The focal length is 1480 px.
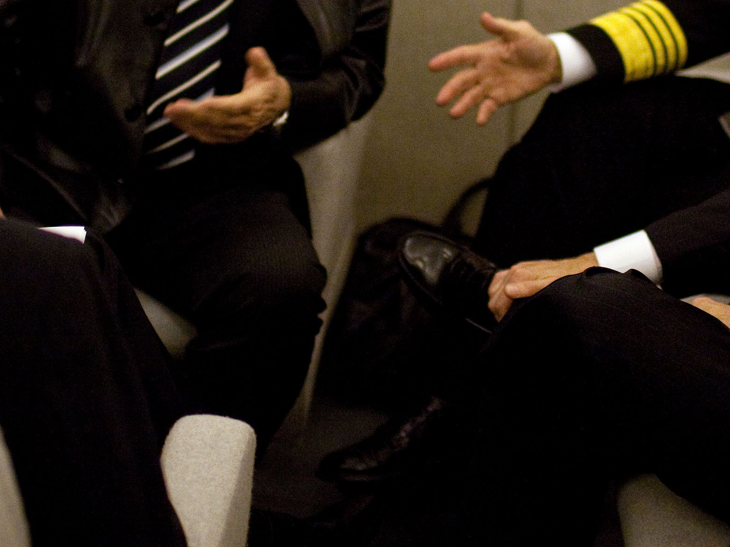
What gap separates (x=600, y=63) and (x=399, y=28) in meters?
1.04

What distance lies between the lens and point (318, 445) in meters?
3.39

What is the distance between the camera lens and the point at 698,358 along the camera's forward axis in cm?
211

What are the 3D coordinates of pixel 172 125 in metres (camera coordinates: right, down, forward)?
(-0.39, -0.30, 3.02)

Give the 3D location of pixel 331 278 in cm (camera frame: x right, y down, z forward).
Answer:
(-7, 1, 329)

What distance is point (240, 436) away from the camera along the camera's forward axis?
1823mm

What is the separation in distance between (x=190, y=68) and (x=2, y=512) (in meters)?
1.98

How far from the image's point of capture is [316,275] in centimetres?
289

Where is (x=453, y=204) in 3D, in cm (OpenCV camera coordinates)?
(27, -21, 442)

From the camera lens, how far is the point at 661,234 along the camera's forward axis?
2684 millimetres

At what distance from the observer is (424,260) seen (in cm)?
272

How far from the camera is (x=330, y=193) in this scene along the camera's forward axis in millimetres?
3160

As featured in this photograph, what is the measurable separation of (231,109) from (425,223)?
2.67ft

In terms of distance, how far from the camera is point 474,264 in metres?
2.69

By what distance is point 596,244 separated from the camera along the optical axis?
3.30 metres
